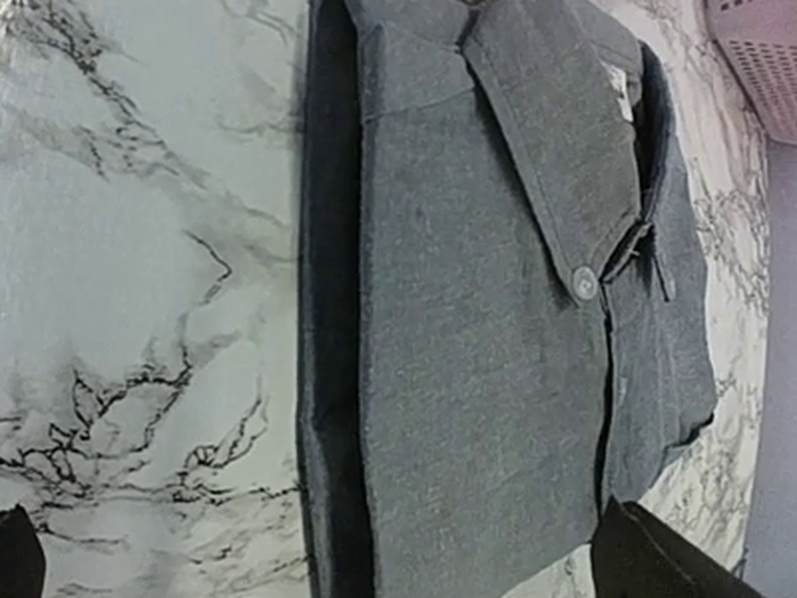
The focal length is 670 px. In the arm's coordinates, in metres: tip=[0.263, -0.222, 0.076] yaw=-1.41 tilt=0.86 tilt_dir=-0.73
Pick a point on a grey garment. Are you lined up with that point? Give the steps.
Grey garment: at (505, 363)
Going straight down, the gripper lands at: (118, 454)
Offset right in the picture ≈ 0.119 m
Offset up in the picture ≈ 0.009 m
Picture right, in the arm's axes = (cos(yaw), sin(yaw)) = (cos(-1.41), sin(-1.41)) = (0.160, -0.987)
Picture up, in the arm's axes = (-sin(yaw), cos(yaw)) = (0.987, 0.160)
Move = offset right · picture right + offset up · picture up = 0.119 · (0.160, -0.987) + 0.009 · (0.987, 0.160) = (0.028, -0.116) m
Target = tip + move = (0.263, -0.222) + (0.028, -0.116) = (0.291, -0.338) m
Length of the move = √(0.028² + (-0.116)²) = 0.119 m
Lined up (within 0.02 m)? 0.119 ≥ 0.02, so no
